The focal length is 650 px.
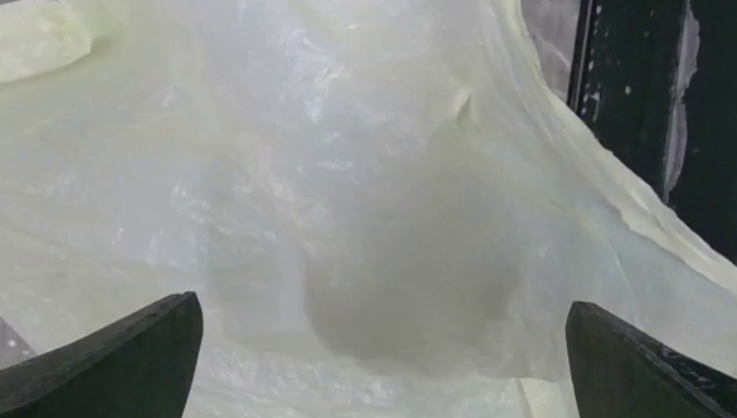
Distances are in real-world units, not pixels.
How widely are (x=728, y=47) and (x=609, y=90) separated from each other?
0.09m

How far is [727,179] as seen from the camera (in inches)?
16.39

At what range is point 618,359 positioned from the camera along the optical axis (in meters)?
0.11

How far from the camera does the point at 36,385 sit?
0.09 metres

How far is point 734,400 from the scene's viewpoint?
0.274 feet

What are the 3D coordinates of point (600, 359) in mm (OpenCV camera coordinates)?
(45, 29, 121)

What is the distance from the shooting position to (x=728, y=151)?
419 millimetres

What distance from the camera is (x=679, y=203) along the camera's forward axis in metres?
0.41

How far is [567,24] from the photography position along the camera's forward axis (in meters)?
0.44

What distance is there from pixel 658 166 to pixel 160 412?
0.38 meters

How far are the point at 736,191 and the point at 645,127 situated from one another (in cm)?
7.4

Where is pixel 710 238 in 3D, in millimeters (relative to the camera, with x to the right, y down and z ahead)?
(226, 19, 410)

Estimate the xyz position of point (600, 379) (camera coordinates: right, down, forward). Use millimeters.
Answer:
(45, 33, 121)

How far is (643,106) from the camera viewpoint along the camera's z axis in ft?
1.40

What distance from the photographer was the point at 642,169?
1.380ft
